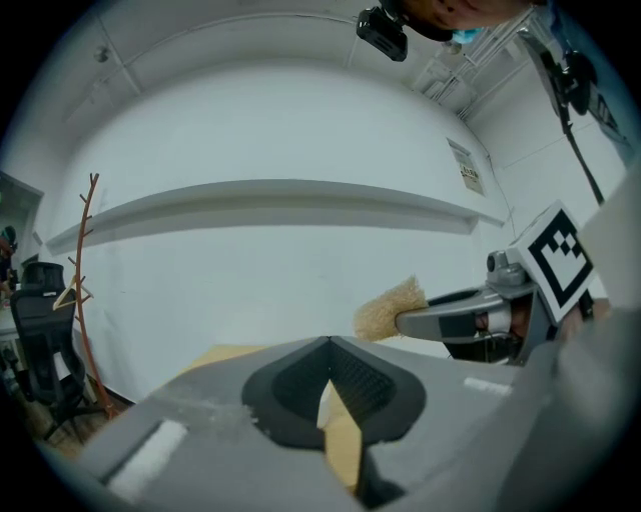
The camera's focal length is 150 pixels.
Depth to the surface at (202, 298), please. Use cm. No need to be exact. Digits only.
59

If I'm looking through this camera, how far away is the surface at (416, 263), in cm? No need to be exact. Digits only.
80

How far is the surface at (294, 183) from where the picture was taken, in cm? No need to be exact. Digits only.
61

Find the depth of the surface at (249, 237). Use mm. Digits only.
663

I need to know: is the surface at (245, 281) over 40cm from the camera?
yes

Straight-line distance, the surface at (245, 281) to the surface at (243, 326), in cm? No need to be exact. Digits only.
21

